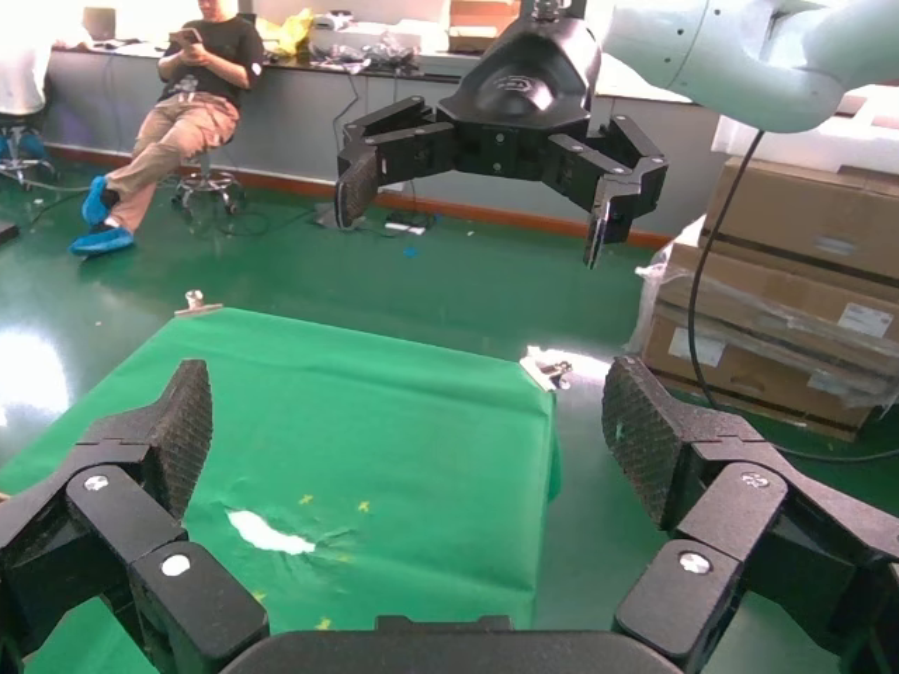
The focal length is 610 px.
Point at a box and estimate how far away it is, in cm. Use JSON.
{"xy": [854, 230], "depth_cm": 154.8}
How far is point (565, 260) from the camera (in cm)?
286.4
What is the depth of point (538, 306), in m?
2.49
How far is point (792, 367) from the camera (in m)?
1.76
